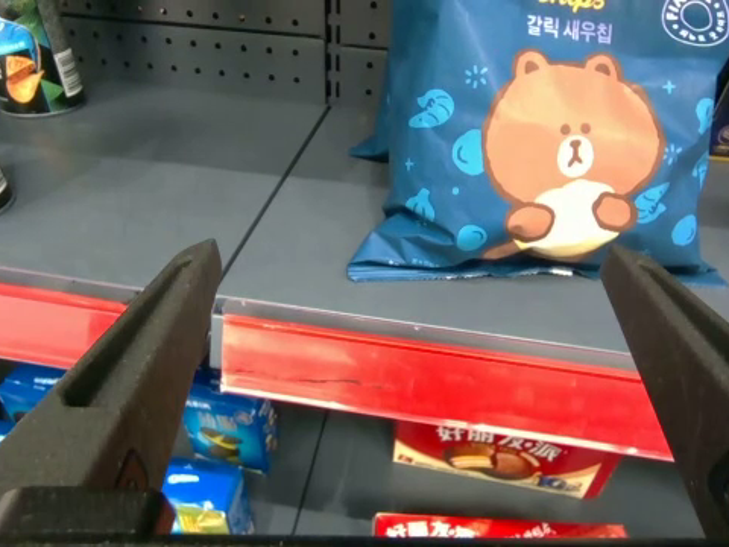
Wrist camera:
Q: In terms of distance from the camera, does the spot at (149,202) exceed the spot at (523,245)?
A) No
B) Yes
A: B
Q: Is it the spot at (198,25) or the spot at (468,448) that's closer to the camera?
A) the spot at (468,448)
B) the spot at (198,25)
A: B
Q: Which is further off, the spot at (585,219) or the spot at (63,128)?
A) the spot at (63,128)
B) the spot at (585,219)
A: A
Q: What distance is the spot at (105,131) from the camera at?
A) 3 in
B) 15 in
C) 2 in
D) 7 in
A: B
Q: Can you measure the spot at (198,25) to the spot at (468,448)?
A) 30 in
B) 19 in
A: B
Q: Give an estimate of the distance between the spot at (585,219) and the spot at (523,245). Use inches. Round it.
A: 1 in.
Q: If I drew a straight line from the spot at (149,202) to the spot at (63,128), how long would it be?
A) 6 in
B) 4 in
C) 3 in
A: A
